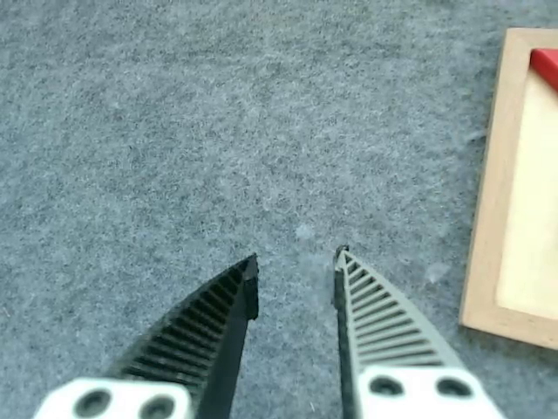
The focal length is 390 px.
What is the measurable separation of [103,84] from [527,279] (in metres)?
0.224

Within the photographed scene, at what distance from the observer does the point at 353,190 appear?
6.56 inches

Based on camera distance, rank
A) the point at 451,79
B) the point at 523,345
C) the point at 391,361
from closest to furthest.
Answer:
1. the point at 391,361
2. the point at 523,345
3. the point at 451,79

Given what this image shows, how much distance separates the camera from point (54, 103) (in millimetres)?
228

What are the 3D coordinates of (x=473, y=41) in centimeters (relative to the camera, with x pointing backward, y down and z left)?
(-17.0, -7.2, -8.4)

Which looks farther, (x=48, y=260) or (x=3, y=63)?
(x=3, y=63)

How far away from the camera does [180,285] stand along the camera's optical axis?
0.177 metres

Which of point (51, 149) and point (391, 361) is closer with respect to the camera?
point (391, 361)

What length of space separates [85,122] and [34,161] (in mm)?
36

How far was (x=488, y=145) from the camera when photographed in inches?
6.06

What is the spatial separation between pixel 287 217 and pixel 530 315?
0.095 metres

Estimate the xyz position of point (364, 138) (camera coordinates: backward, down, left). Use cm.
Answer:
(-17.1, -3.1, -3.7)

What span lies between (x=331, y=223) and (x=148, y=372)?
10.0cm

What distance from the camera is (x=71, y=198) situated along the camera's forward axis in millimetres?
207

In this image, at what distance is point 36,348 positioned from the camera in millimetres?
189

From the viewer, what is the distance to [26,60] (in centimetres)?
24.4

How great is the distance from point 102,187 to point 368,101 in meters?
0.138

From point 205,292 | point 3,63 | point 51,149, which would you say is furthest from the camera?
point 3,63

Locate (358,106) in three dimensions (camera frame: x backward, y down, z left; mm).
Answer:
(-176, -46, -36)

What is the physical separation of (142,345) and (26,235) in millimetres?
157

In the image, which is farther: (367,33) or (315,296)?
(367,33)

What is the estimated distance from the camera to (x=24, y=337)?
0.192 metres

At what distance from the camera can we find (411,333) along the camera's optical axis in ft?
0.310
